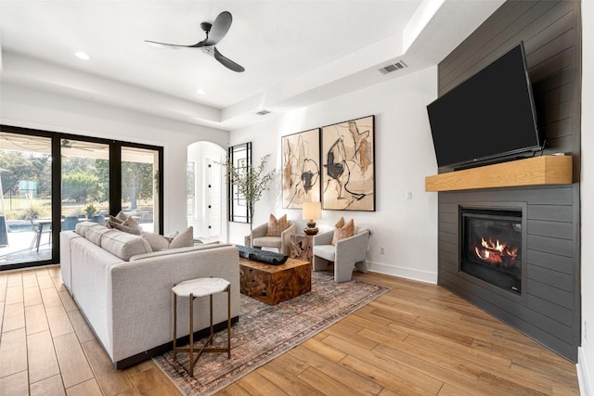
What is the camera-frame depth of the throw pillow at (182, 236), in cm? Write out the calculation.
Edge pixels: (169, 244), (193, 244)
Physical size parallel to the image plane ≈ 21.6 cm
Apparent size = 193 − 169 = 24 px
Focal length ≈ 270 px
Depth = focal length × physical size ÷ apparent size = 270 × 21.6 ÷ 24 = 243.0 cm
